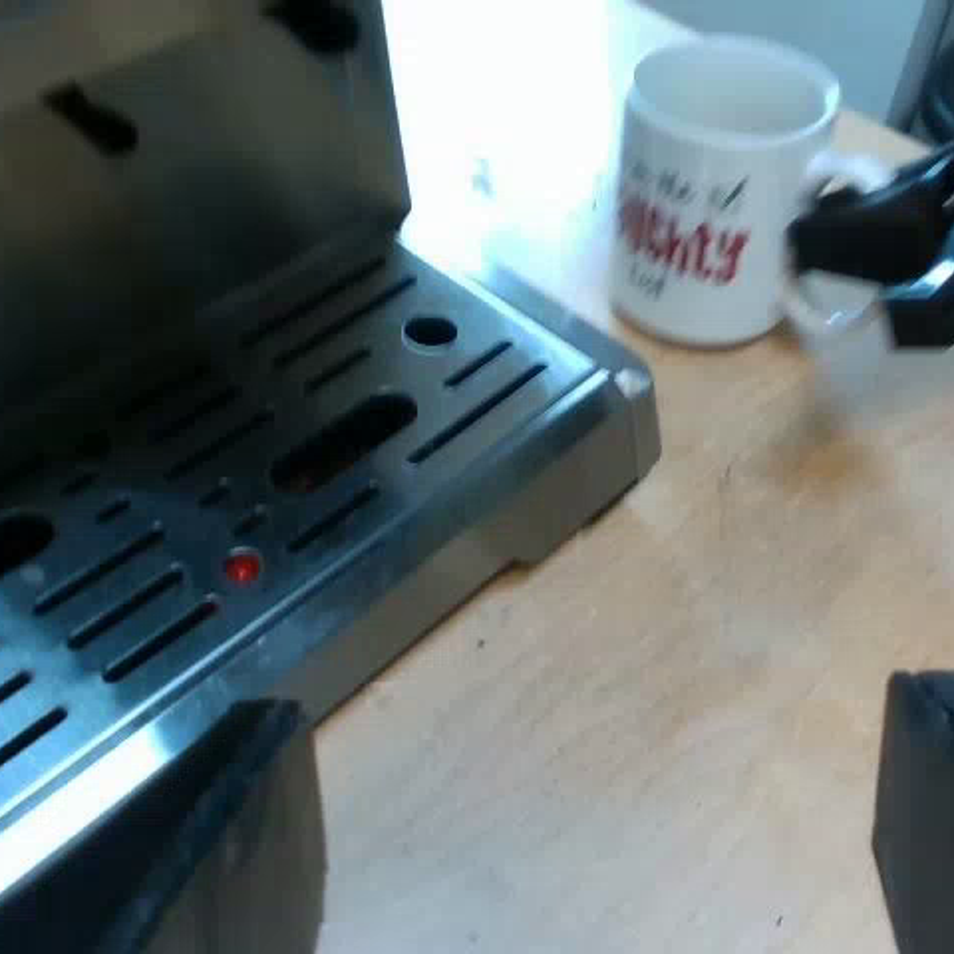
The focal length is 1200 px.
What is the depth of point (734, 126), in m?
0.499
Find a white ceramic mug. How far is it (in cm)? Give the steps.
Position in the image: (714, 189)
Opposite edges: (739, 341), (765, 42)
Size in the image = √((765 − 739)² + (341 − 42)²) = 300 px
Physical size ≈ 11.7 cm
Distance = focal length × physical size ÷ size in the image = 1200 × 11.7 ÷ 300 = 46.8 cm
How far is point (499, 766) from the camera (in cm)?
37.3
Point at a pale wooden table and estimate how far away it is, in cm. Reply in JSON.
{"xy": [706, 656], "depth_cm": 40.8}
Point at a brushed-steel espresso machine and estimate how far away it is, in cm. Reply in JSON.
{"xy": [148, 221], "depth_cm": 36.8}
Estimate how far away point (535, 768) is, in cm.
37.4
